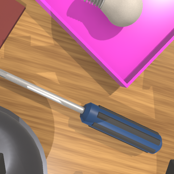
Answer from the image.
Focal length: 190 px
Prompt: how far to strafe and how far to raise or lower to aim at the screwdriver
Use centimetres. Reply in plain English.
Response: Centering the claw on the screwdriver means moving it 1.4 centimetres right and 0.2 centimetres up.

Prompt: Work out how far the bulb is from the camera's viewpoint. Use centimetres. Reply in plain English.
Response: From the viewpoint of this photo, the bulb is 13.3 centimetres away.

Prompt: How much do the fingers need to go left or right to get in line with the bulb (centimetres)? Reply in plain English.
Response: The side offset from the fingertips to the bulb works out to 2.5 centimetres right.

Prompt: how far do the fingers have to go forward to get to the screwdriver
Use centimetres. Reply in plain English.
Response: The forward distance from the fingertips along the tool axis to the screwdriver is 4.5 centimetres.

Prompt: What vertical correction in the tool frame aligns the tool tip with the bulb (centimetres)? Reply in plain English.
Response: Aligning the fingers with the bulb, as seen in the wrist camera, takes a vertical move of 8.0 centimetres up.

